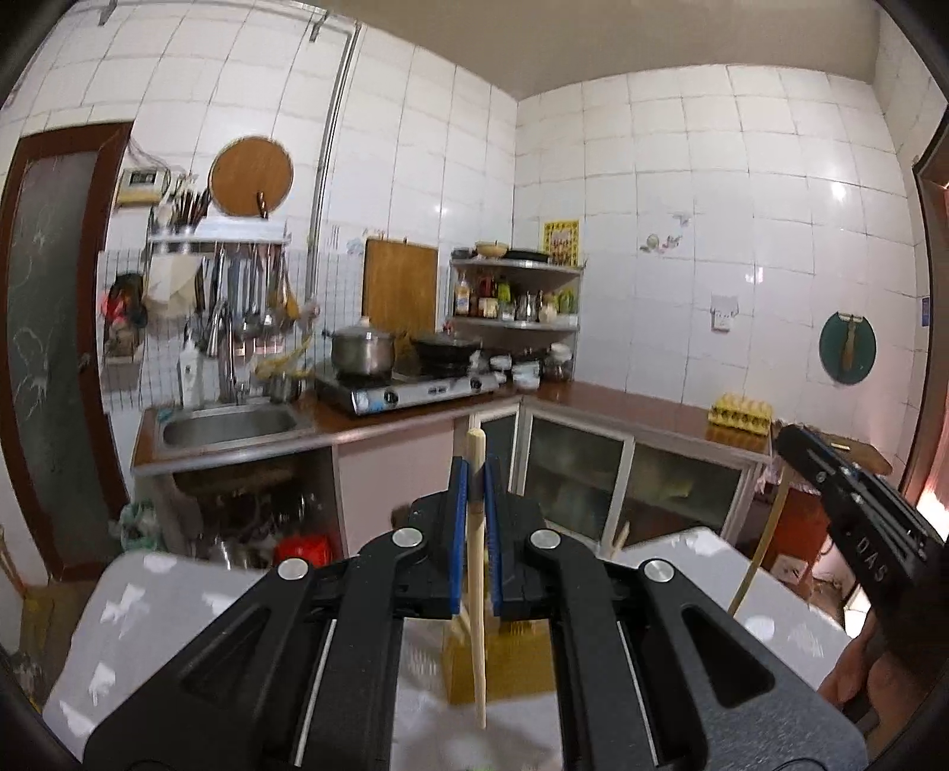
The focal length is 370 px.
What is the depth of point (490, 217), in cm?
214.1
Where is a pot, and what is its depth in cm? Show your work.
Pixel: (363, 349)
Edge pixels: (331, 347), (394, 347)
Apparent span = 394 − 331 = 63 px
True span ≈ 23.3 cm
Depth = focal length × true span ÷ apparent span = 370 × 23.3 ÷ 63 = 136.8 cm
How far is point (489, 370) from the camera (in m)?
2.06
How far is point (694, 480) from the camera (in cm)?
118.0
